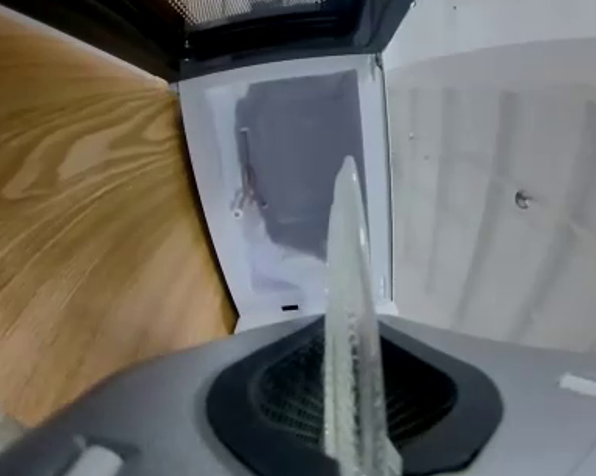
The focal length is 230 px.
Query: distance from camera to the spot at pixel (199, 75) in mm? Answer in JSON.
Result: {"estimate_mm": 203}
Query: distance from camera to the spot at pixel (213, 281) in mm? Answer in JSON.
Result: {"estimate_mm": 328}
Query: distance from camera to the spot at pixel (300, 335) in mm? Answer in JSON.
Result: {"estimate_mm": 94}
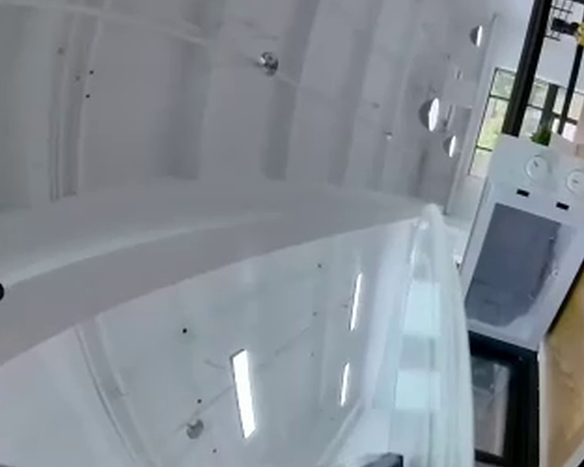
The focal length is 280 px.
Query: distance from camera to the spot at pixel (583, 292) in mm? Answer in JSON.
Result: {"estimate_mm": 315}
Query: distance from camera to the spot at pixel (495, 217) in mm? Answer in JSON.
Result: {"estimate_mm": 444}
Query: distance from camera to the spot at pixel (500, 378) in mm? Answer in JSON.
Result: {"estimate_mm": 387}
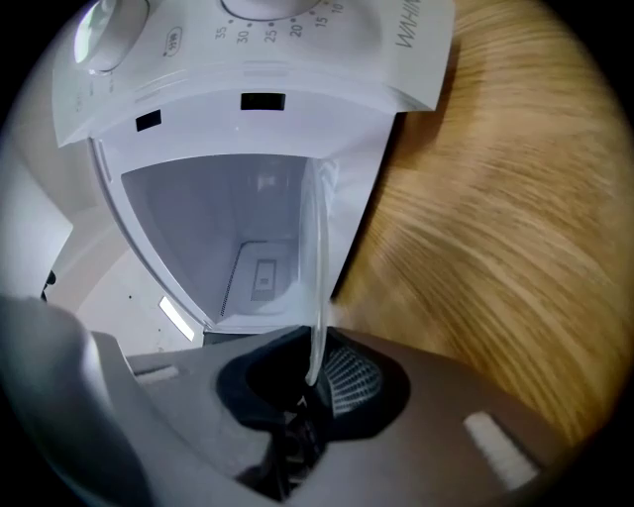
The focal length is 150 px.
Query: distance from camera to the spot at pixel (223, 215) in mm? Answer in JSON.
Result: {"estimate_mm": 303}
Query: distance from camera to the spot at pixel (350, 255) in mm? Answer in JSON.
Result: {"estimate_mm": 181}
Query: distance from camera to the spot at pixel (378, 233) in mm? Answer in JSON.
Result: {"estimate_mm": 125}
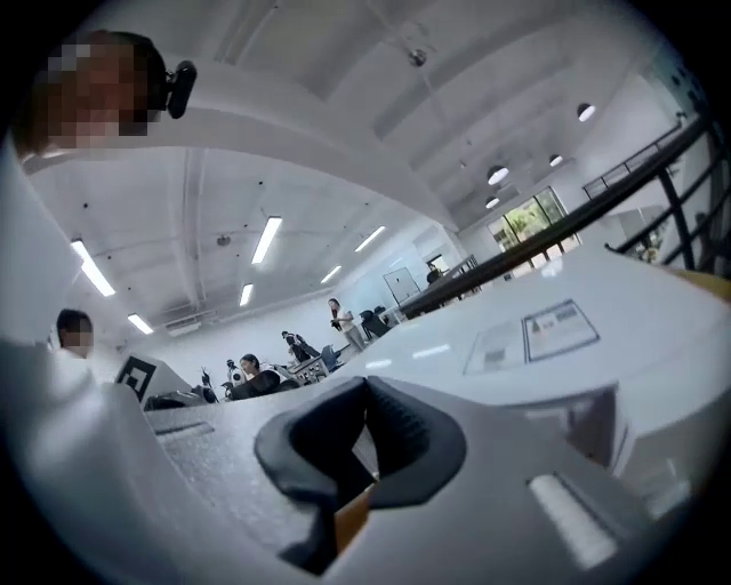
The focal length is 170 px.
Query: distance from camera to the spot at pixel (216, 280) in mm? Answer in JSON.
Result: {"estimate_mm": 3402}
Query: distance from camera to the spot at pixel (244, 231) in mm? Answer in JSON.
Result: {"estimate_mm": 2813}
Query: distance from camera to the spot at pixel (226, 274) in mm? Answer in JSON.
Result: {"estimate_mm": 3470}
